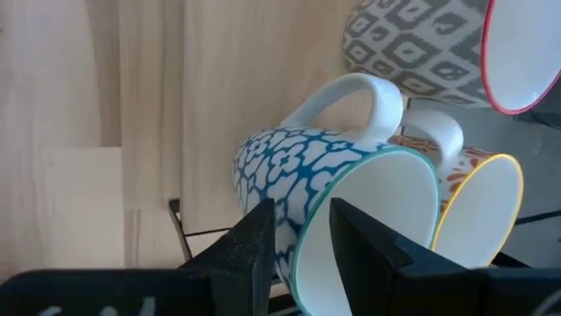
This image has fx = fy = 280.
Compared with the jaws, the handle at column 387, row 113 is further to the right in the image.
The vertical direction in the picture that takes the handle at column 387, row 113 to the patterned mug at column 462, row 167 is down.
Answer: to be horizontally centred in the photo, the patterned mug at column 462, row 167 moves left.
